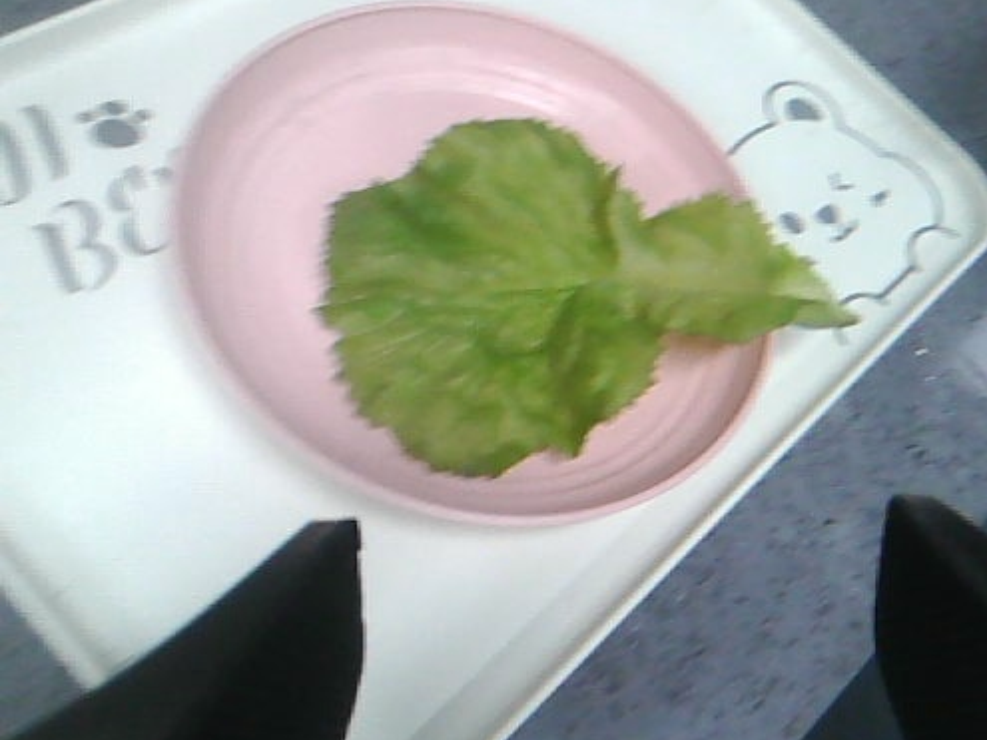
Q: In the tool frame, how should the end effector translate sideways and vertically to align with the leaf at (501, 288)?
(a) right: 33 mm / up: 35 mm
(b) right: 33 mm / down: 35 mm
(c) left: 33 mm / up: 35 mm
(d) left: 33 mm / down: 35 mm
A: (d) left: 33 mm / down: 35 mm
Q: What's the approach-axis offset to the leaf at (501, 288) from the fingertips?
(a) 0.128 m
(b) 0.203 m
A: (b) 0.203 m
